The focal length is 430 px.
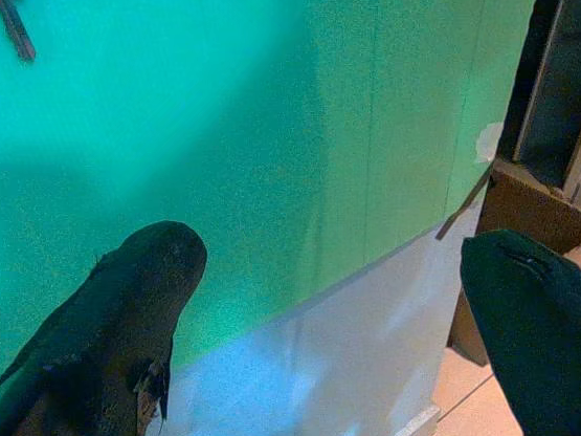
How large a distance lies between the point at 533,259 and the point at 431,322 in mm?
633

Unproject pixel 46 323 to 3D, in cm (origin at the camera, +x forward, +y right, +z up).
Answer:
(6.6, -3.8, -1.6)

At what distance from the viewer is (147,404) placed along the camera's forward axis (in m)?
0.072

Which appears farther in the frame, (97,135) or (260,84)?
(260,84)

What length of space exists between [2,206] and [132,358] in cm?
18.1

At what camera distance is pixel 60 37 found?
0.185m

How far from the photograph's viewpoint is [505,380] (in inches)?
3.14

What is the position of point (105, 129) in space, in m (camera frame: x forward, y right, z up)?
(0.216, -0.094, 0.045)

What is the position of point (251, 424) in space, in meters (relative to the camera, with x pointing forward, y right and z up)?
(0.472, -0.042, -0.227)

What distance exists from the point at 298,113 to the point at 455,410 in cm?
76.5

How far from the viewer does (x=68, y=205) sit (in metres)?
0.224

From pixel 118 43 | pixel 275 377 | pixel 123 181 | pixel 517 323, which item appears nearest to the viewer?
pixel 517 323

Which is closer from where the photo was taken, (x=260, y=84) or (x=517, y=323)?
(x=517, y=323)

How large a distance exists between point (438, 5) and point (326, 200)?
17.1 cm

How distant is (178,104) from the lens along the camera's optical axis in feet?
0.767

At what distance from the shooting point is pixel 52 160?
0.209 m

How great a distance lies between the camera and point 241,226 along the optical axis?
307 millimetres

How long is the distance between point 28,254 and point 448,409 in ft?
2.698

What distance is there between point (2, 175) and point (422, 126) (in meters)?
0.319

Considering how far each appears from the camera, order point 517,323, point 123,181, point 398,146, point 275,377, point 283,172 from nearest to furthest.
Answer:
point 517,323
point 123,181
point 283,172
point 398,146
point 275,377

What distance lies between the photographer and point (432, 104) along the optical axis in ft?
1.234

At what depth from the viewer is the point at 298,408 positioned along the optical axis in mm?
523

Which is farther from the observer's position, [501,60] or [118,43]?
[501,60]
